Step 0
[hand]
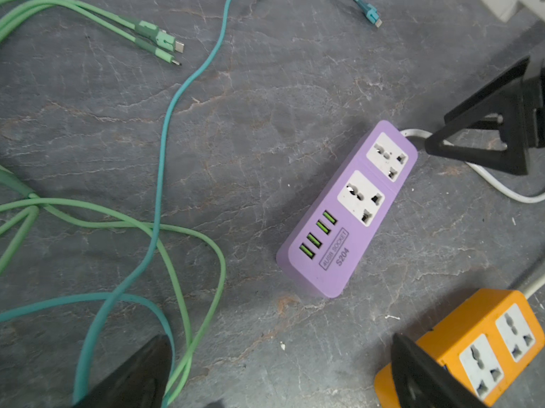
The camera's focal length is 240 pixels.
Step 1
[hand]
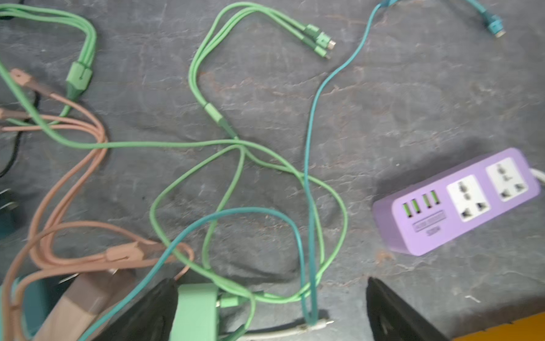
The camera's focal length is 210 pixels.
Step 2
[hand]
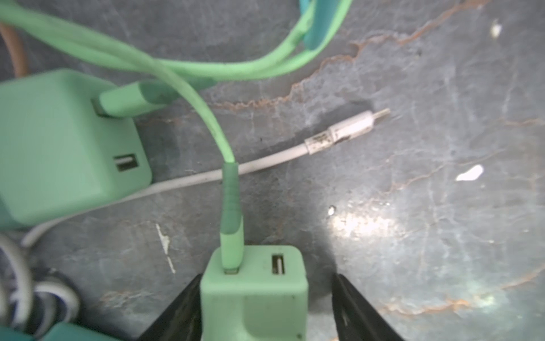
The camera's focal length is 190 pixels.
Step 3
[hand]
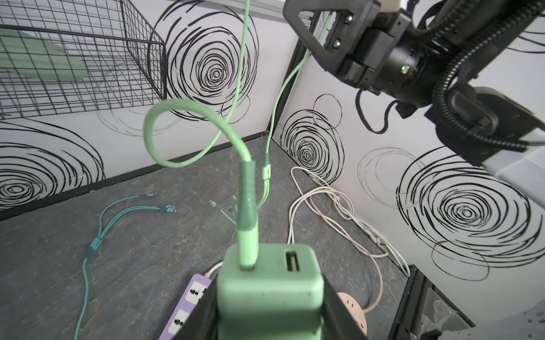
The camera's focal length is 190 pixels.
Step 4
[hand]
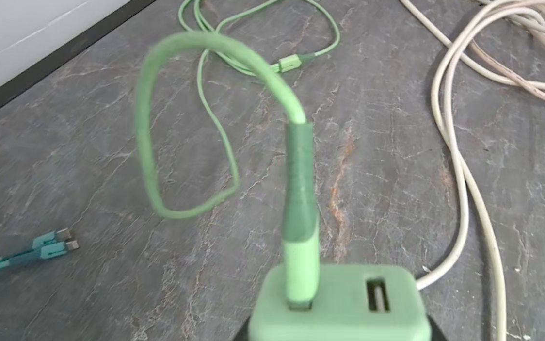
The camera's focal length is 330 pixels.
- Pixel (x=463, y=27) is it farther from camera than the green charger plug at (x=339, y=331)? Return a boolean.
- True
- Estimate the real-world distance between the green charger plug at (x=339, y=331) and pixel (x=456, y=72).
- Looks like 35.8 cm.
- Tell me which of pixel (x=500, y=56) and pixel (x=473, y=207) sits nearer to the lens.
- Pixel (x=473, y=207), it seems.
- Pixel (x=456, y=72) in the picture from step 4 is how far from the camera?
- Roughly 33.4 cm from the viewpoint.
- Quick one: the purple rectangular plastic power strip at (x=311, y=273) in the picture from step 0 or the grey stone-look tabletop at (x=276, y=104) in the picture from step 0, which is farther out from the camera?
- Farther: the grey stone-look tabletop
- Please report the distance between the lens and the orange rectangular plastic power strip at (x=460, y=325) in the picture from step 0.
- Close to 19.5 cm.
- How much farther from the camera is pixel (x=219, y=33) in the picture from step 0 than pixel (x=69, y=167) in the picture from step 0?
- It's 6.2 cm deeper.
